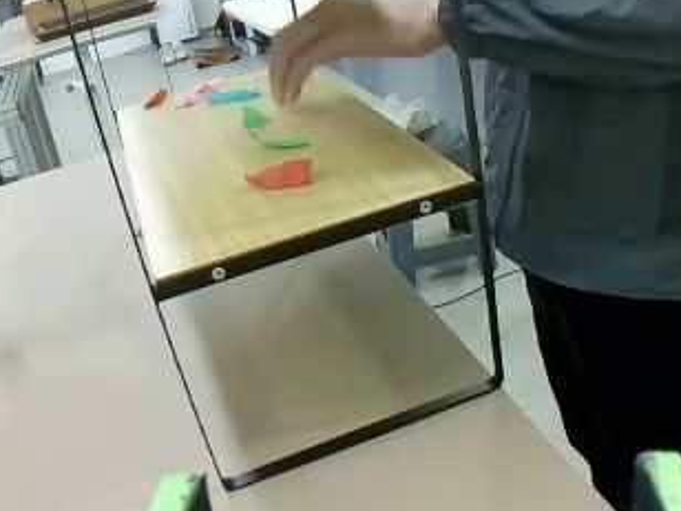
Between the spot at x=34, y=304 and the spot at x=9, y=222, the one more in the foreground is the spot at x=34, y=304.
Between the spot at x=620, y=74 and the spot at x=47, y=306, the one more in the foreground is the spot at x=620, y=74.
Between the spot at x=222, y=310 and the spot at x=511, y=494, the one more in the foreground is the spot at x=511, y=494.
By my estimate, the spot at x=195, y=332 is 68.9 cm from the camera.
